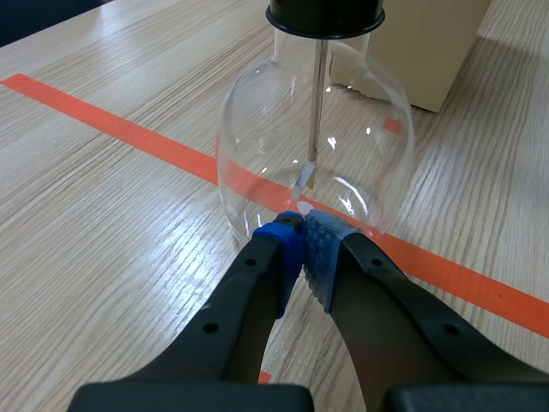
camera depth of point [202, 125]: 0.261 metres.
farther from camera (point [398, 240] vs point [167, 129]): Point [167, 129].
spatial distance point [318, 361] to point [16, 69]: 0.368 metres.
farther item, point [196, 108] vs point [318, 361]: Point [196, 108].
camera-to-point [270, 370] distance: 0.150 metres.
